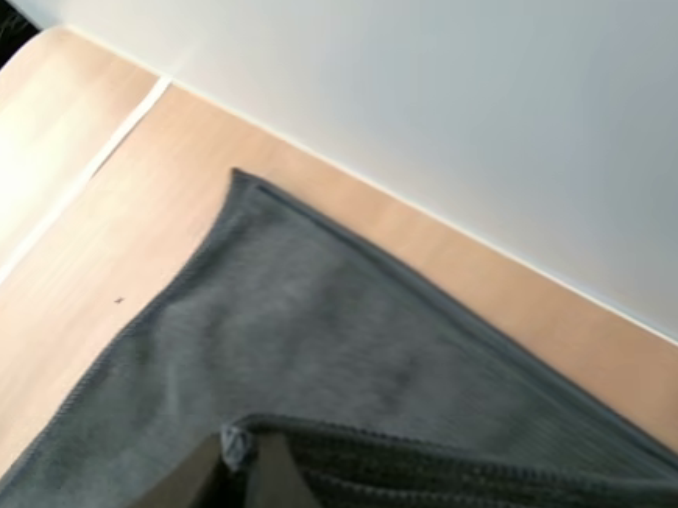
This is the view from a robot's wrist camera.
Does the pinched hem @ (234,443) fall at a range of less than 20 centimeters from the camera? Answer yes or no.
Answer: yes
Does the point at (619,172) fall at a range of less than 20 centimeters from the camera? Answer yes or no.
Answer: yes
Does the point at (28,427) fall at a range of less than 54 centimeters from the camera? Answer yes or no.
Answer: yes
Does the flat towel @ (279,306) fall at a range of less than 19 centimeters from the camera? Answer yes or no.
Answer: no
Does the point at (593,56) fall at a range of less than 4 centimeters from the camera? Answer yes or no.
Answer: no
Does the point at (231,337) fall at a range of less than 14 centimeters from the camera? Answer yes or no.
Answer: no
